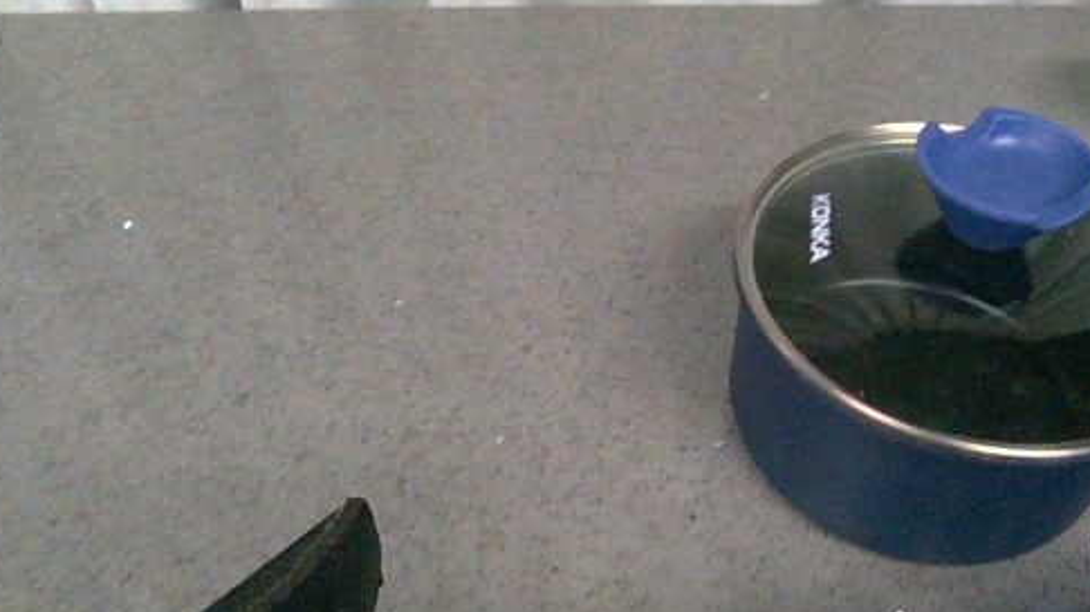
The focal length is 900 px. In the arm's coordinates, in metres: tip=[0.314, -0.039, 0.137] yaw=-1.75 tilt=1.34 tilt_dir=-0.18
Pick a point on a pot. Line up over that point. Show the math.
Pot: at (958, 453)
Where the gripper would land: below the image
Offset right in the image ~ 0.089 m
Offset up in the image ~ 0.115 m
Image right, in the arm's axes = (cos(yaw), sin(yaw)) = (cos(-1.75), sin(-1.75)) = (-0.178, -0.984)
Image up, in the arm's axes = (-sin(yaw), cos(yaw)) = (0.984, -0.178)
Move = offset right * image right + offset up * image up = 0.089 * (-0.178, -0.984) + 0.115 * (0.984, -0.178) = (0.097, -0.108) m
Target = tip + move = (0.314, -0.039) + (0.097, -0.108) = (0.411, -0.147) m
Length of the move = sqrt(0.097**2 + (-0.108)**2) = 0.145 m
Lined up before moving (within 0.02 m)? 0.145 >= 0.02, so no
